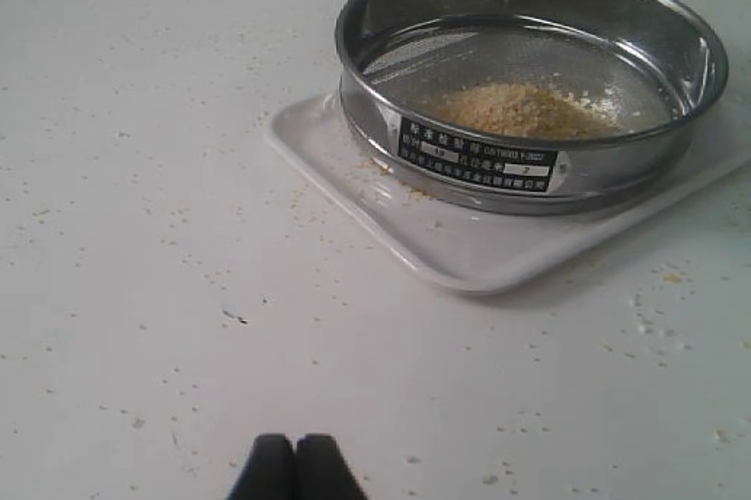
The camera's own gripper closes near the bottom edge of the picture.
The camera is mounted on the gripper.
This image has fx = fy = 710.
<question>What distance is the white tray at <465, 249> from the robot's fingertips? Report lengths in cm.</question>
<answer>~24.7 centimeters.</answer>
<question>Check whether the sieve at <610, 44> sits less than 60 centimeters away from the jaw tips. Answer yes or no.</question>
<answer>Yes.</answer>
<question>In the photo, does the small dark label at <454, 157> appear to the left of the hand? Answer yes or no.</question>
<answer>No.</answer>
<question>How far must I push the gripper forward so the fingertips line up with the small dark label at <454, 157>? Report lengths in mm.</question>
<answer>~243 millimeters.</answer>
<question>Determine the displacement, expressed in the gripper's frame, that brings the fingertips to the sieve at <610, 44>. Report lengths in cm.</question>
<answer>Right: 19.8 centimeters, then up: 6.1 centimeters, then forward: 36.8 centimeters.</answer>
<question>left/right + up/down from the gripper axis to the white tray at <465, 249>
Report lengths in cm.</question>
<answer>Right: 8.6 centimeters, then down: 2.8 centimeters.</answer>
